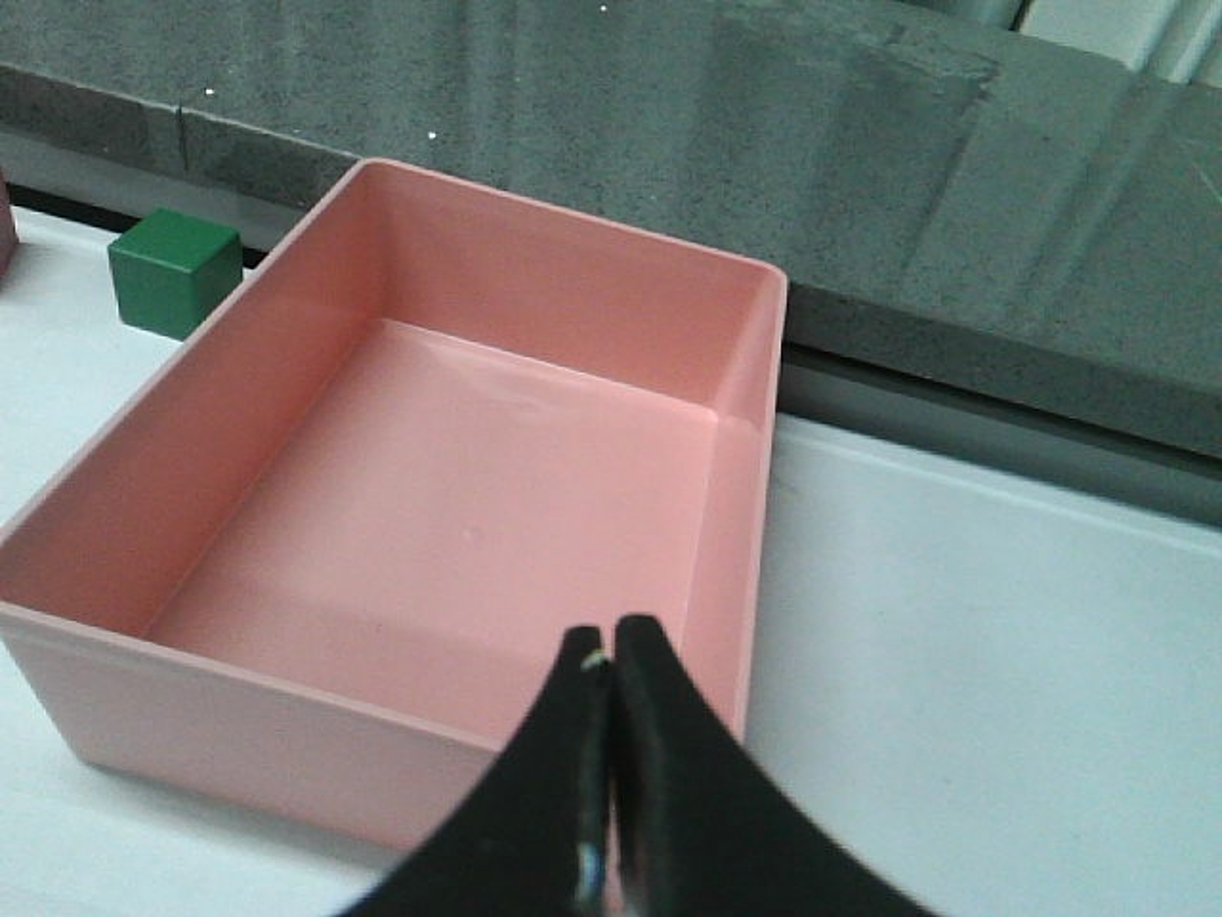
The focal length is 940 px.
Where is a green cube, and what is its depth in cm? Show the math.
Location: (176, 262)
Edges: (154, 332), (188, 216)
Size in pixels = √((188 - 154)² + (332 - 216)²) = 121 px
Actual size ≈ 6.6 cm
Distance from the camera = focal length × actual size / size in pixels = 940 × 6.6 / 121 = 51.3 cm
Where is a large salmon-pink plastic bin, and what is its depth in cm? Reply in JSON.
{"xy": [468, 428], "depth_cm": 51.0}
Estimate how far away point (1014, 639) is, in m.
0.48
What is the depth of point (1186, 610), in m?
0.52
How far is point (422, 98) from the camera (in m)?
0.59
